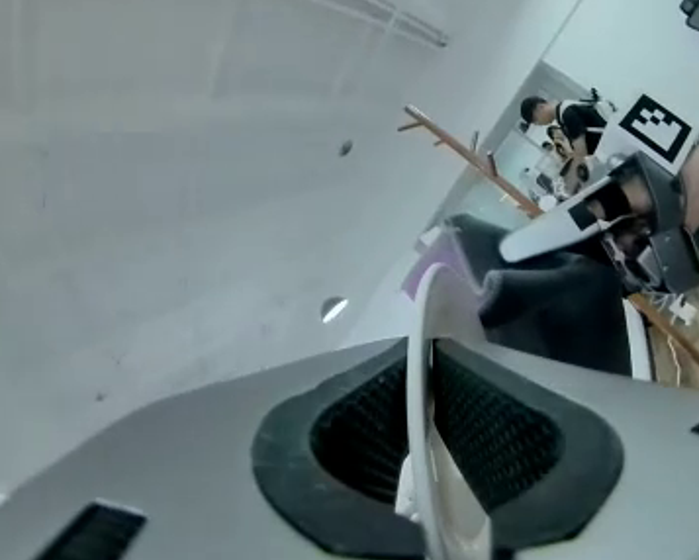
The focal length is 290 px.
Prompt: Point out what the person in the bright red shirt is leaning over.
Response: The person's shirt is black, not bright red, and what they are leaning over isn't clear.

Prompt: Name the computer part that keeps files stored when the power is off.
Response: The storage drive, such as an SSD

Prompt: From the camera's point of view, is the spot at x=566, y=65 or the point located at x=555, y=294 farther away?
Response: The spot at x=566, y=65.

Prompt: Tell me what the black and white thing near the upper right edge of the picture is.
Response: It is a square marker with a blocky black and white pattern, like a fiducial tag.

Prompt: Depth of the spot at x=173, y=16 from the viewer?
Response: The spot at x=173, y=16 sits about 1.50 m away.

Prompt: I want to know how far the point located at x=555, y=294 is from the spot at x=566, y=65.
Response: Straight line: 3.95 m.

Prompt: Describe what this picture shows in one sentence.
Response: A tilted view from a gripper with dark, ridged finger pads around a thin pale object, with a pale wall or ceiling on the left and a cluttered room with a person on the right.

Prompt: please estimate depth for the spot at x=551, y=288
Response: Close to 0.19 m.

